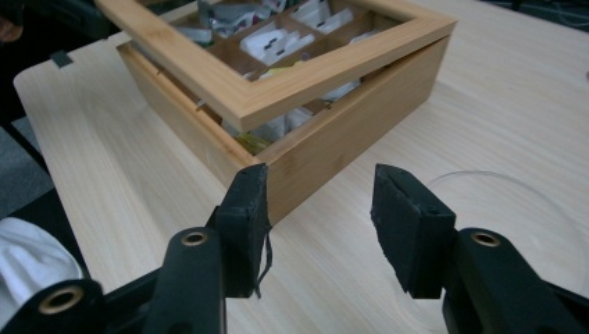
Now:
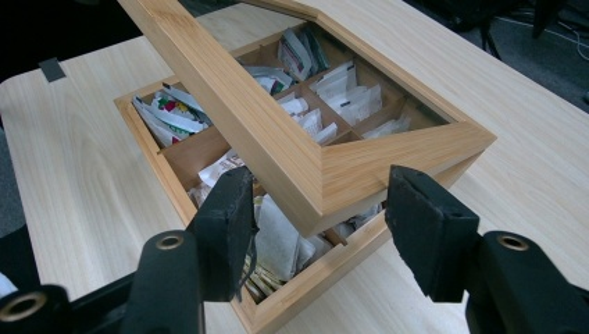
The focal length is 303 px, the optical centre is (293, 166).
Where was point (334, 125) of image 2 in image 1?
[310, 36]
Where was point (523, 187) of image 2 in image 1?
[500, 85]
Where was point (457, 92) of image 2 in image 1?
hidden
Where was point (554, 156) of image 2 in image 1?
[528, 59]
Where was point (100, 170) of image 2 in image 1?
[110, 123]
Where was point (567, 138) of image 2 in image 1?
[538, 44]
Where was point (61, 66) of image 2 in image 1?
[69, 55]
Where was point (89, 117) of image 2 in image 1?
[97, 88]
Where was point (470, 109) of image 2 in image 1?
hidden
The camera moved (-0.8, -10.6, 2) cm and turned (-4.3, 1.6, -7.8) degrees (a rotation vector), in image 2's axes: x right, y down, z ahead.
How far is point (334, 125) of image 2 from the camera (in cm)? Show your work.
Same point in image 1: (310, 36)
Lens distortion: small
Corrected for the turn = (310, 36) rotated by (4.3, -1.6, 7.8) degrees = (322, 12)
Shift in y = 12 − 125 = -113 px
Pixels from centre = 12 − 166 = -154 px
Depth = (focal length × move down − pixels from centre × move ahead) / shift = (303 × (-10.6) − (-154) × 2) / (-113) = (-3211.8 − (-308)) / (-113) = -2903.8 / (-113) = 25.7 cm
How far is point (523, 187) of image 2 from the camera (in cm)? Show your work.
Same point in image 1: (500, 85)
Lens distortion: small
Corrected for the turn = (500, 85) rotated by (4.3, -1.6, 7.8) degrees = (502, 91)
Shift in y = 91 − 187 = -96 px
Pixels from centre = 91 − 166 = -75 px
Depth = (focal length × move down − pixels from centre × move ahead) / shift = (303 × (-10.6) − (-75) × 2) / (-96) = (-3211.8 − (-150)) / (-96) = -3061.8 / (-96) = 31.9 cm
